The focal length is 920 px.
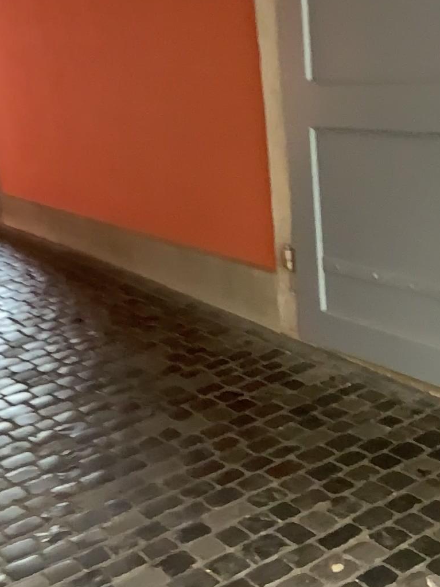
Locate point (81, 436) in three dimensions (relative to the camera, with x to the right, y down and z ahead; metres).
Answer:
(-0.46, 0.48, 3.07)

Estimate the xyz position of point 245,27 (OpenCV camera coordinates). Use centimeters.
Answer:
(10, -102, 355)

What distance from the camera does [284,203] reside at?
3580 millimetres

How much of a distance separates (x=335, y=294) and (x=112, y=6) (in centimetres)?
184

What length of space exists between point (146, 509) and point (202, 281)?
1.74 m

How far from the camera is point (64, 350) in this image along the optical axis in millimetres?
3815

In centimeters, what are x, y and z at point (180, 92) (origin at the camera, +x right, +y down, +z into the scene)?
(-17, -87, 401)

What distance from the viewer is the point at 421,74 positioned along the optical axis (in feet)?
9.31

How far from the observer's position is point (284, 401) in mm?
3179

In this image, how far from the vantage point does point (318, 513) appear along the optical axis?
8.24 feet

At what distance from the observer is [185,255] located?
431 centimetres

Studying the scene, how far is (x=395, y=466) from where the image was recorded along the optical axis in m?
2.71

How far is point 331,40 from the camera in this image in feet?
10.3

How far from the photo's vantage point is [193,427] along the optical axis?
3.06 meters
